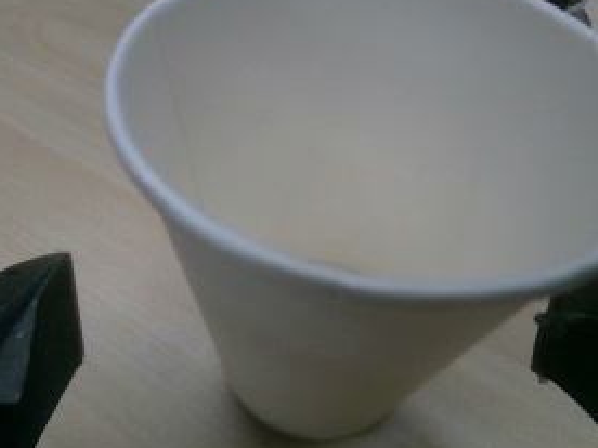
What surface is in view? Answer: Light wood-grain surface
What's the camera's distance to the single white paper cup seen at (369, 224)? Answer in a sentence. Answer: The camera is 13.2 cm from the single white paper cup seen at (369, 224).
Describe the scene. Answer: A plain white paper cup stands upright on a light wood-grain surface, seen from above at an angle. Dark gripper fingers show at the left and right edges of the view. A small part of a dark object is visible in the top right corner.
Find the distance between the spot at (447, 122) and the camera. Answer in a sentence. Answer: The spot at (447, 122) sits about 9.9 cm away.
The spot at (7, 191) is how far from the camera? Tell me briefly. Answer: 16.5 cm from the camera.
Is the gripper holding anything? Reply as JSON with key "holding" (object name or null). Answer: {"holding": null}
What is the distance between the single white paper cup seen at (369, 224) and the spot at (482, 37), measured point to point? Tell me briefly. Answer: Approximately 5.7 cm.
